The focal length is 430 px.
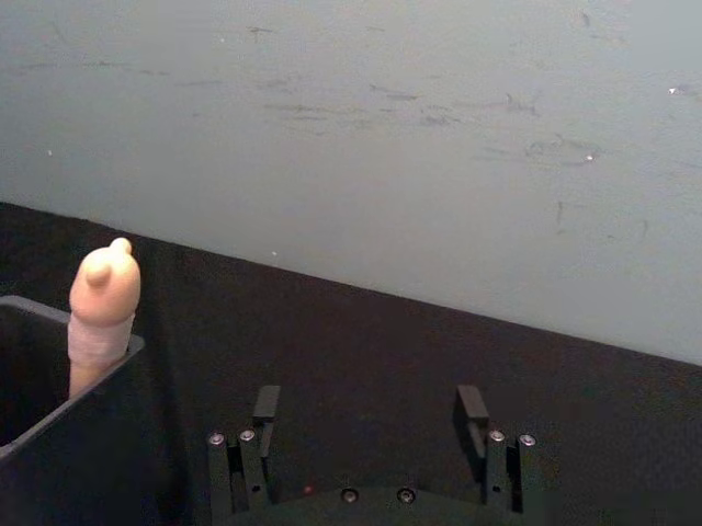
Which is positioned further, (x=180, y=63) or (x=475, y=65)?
(x=180, y=63)

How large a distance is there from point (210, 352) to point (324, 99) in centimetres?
22.8

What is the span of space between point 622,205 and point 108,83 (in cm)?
48.1

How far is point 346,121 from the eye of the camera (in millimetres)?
369

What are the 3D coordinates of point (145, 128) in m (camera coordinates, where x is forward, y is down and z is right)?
(0.436, -0.137, -0.207)

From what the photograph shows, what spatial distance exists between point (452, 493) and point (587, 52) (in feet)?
0.999

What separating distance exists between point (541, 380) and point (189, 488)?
9.99 inches

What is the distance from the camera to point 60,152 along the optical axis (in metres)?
0.485

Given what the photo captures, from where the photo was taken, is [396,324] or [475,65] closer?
[475,65]

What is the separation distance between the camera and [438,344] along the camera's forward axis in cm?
35.2

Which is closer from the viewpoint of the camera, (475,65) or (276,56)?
(475,65)

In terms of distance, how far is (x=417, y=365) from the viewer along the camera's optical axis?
1.091 feet

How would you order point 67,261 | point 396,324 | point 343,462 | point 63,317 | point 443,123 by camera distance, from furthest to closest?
point 67,261 > point 396,324 > point 443,123 > point 343,462 > point 63,317

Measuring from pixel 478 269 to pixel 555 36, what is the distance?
0.188 m

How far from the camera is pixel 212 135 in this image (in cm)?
41.5

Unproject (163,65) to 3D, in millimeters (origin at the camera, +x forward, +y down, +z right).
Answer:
(400, -185, -173)

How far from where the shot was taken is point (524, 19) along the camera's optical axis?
29.9 centimetres

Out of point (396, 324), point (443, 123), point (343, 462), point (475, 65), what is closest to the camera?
point (343, 462)

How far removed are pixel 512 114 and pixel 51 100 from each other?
18.39 inches

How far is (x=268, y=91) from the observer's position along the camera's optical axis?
37.9 cm

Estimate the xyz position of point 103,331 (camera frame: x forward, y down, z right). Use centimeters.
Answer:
(11.9, 1.9, -6.8)

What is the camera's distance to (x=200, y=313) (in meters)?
0.370

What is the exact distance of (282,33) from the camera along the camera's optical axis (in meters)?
0.354
